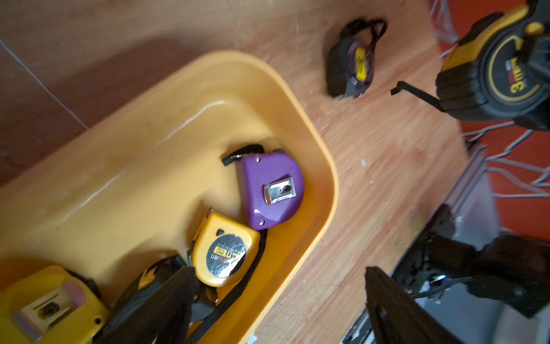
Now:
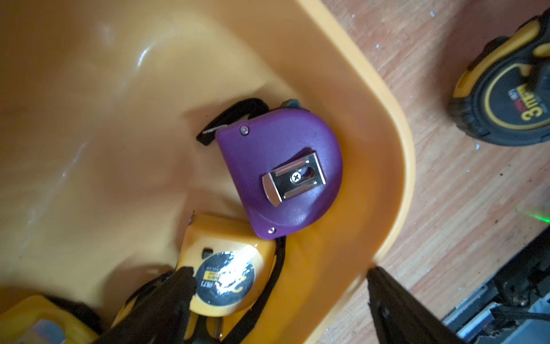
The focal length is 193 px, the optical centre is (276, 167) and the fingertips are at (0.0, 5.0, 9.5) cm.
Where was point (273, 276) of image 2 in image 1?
[256, 258]
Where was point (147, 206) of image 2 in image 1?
[172, 201]
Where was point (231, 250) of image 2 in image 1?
[235, 233]
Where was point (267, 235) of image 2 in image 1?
[258, 226]
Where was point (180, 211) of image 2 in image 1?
[195, 208]
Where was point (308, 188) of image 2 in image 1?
[286, 197]
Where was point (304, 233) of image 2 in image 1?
[278, 230]
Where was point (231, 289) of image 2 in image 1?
[228, 264]
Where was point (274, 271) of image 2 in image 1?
[257, 255]
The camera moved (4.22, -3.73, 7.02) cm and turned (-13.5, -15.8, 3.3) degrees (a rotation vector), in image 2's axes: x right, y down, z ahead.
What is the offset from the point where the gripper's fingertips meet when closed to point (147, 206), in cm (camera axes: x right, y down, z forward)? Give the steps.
In image 1: (172, 201)
Lens distortion: small
Without the rotation = (172, 201) rotated by (13.5, 15.8, -3.3) degrees = (235, 158)
Parallax in x = 235 − 147 = 88 px
Pixels from centre = 235 − 276 = -41 px
Depth = (focal length × move right − pixels from centre × move ahead) ÷ parallax = (193 × 4.22 − (-41) × 7.02) ÷ 88 = (814.46 − (-287.82)) ÷ 88 = 1102.28 ÷ 88 = 12.5 cm
Right of the camera ≈ -8.4 cm
Down from the camera ≈ 2.3 cm
From the fingertips = (right, down, depth) − fingertips = (-8.4, 2.3, 12.5) − (0.0, 5.0, 9.5) = (-8.4, -2.7, 3.0) cm
Would the fingertips close on that exact spot? no
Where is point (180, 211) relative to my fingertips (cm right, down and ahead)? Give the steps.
In image 1: (195, 208)
Lens distortion: small
Without the rotation = (195, 208) rotated by (13.5, 15.8, -3.3) degrees = (255, 163)
Parallax in x = 255 − 180 = 75 px
Pixels from centre = 255 − 276 = -21 px
Depth = (focal length × move right − pixels from centre × move ahead) ÷ parallax = (193 × 4.22 − (-21) × 7.02) ÷ 75 = (814.46 − (-147.42)) ÷ 75 = 961.88 ÷ 75 = 12.8 cm
Right of the camera ≈ -6.4 cm
Down from the camera ≈ 2.7 cm
From the fingertips = (right, down, depth) − fingertips = (-6.4, 2.7, 12.8) − (0.0, 5.0, 9.5) = (-6.4, -2.3, 3.3) cm
Would the fingertips close on that exact spot? no
